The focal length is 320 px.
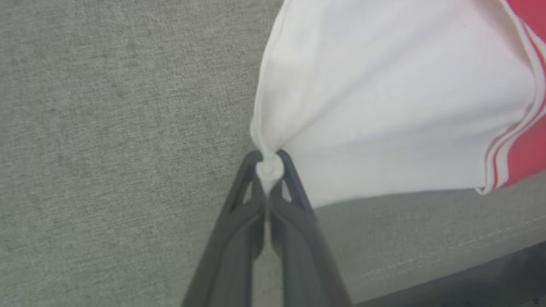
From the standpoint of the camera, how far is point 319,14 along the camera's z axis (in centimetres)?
14.3

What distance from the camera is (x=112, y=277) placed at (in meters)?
0.154

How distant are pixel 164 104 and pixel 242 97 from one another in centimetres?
3.8

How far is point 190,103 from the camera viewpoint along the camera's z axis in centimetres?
15.8

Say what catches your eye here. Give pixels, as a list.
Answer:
- white sleeve [387, 74]

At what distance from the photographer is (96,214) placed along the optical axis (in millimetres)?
153

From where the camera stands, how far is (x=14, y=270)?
0.149 meters

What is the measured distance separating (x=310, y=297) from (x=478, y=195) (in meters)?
0.160

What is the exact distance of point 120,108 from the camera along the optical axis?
155 millimetres

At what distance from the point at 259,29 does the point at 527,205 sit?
18.5cm

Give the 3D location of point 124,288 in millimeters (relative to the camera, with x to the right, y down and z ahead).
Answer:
(-70, 64, 155)

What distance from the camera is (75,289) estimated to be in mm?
152

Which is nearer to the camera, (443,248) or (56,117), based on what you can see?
(56,117)

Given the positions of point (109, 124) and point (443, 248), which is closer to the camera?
point (109, 124)

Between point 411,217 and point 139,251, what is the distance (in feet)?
0.461

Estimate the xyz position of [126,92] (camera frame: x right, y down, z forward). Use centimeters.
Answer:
(-7.1, -3.0, 15.6)

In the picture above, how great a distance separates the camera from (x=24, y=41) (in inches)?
6.04
